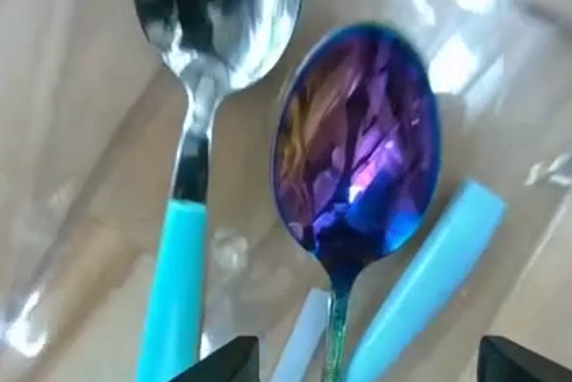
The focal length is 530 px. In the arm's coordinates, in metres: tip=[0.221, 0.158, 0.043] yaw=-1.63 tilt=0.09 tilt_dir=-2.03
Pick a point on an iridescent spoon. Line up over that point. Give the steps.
Iridescent spoon: pixel (358, 136)
Going straight down, the gripper lands at: (351, 285)
Offset right in the picture ≈ 0.001 m
Offset up in the picture ≈ 0.039 m
Picture right, in the arm's axes = (cos(yaw), sin(yaw)) = (cos(-1.63), sin(-1.63)) = (-0.059, -0.998)
Picture up, in the arm's axes = (-sin(yaw), cos(yaw)) = (0.998, -0.059)
Move = offset right * picture right + offset up * picture up = 0.001 * (-0.059, -0.998) + 0.039 * (0.998, -0.059) = (0.039, -0.003) m
Target = tip + move = (0.221, 0.158) + (0.039, -0.003) = (0.260, 0.155) m
Distance to move = sqrt(0.039^2 + (-0.003)^2) = 0.039 m
Lined up to begin with (within 0.02 m)? 0.039 >= 0.02, so no
